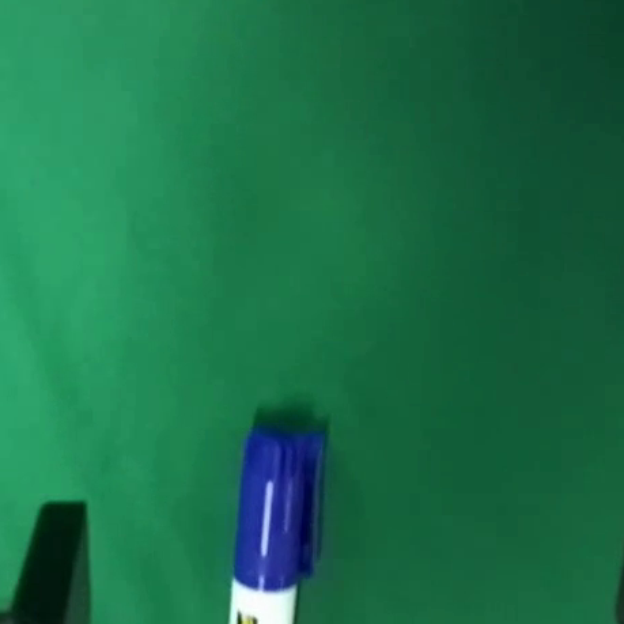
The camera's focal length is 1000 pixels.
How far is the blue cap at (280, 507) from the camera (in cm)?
24.1
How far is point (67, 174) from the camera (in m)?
0.227
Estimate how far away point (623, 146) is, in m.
0.216
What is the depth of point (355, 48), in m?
0.214
